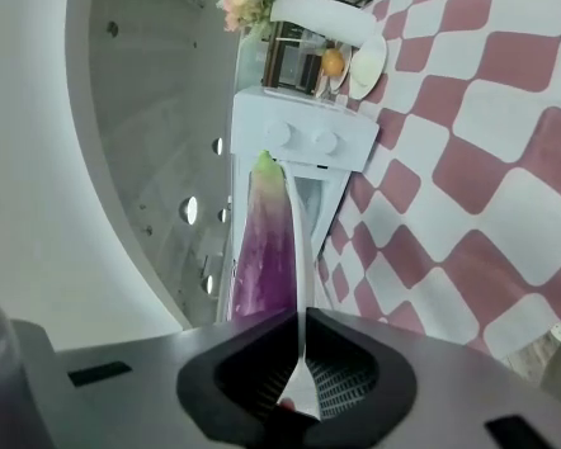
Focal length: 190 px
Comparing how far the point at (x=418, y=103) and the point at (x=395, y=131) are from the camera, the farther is the point at (x=395, y=131).
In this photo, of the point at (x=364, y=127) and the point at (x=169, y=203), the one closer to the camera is the point at (x=364, y=127).
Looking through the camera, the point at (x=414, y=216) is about 22.2 centimeters away.
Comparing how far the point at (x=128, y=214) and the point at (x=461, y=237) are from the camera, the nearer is the point at (x=461, y=237).
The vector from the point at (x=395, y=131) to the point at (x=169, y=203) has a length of 447.8 centimeters.
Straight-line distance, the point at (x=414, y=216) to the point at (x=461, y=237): 7.6 centimeters.
